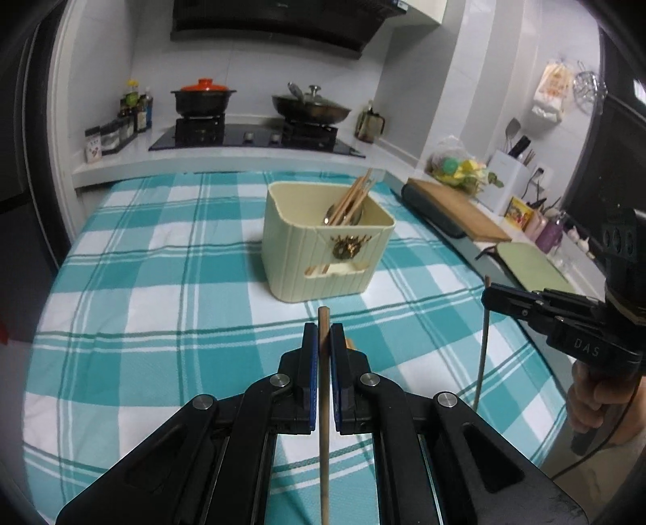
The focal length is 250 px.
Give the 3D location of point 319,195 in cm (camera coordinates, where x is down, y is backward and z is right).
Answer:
(-11.4, -38.7, -0.2)

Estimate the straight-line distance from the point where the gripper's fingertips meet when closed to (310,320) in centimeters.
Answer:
20.2

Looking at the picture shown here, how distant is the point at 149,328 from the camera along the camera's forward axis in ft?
0.829

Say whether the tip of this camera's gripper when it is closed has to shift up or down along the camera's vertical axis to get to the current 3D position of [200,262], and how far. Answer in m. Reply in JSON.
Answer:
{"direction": "up", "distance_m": 0.042}

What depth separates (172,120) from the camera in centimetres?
87.1

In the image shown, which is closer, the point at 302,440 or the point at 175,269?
the point at 302,440

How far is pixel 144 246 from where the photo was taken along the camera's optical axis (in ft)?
1.168

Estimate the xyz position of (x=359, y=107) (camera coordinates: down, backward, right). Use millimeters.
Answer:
(-868, -1143, 207)

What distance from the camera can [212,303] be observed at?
0.311 metres

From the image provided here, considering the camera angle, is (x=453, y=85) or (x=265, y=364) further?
(x=453, y=85)

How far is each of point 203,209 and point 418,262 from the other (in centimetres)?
46.2

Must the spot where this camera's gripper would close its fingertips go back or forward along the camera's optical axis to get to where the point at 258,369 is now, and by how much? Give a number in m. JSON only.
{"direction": "forward", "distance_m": 0.127}

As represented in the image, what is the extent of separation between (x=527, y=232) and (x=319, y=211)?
2.904ft

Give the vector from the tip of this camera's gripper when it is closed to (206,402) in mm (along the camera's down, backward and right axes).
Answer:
(8, 66, -36)

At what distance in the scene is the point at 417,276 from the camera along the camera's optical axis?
0.457 meters

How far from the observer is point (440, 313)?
0.391 m

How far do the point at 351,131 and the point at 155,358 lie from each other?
1.370 meters

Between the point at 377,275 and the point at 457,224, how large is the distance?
0.293 m

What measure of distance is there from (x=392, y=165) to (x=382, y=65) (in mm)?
708

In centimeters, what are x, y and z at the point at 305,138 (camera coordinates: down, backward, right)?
(-49.5, -86.7, -6.0)

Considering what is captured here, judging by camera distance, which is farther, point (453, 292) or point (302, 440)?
point (453, 292)

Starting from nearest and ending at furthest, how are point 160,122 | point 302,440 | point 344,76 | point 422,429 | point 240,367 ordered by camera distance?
point 422,429 < point 302,440 < point 240,367 < point 160,122 < point 344,76

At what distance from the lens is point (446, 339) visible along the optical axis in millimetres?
349

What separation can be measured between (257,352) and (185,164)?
1.848 ft

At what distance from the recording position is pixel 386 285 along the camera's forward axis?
1.369 feet

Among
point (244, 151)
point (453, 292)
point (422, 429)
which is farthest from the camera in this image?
point (244, 151)

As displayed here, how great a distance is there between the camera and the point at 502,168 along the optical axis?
28.95 inches
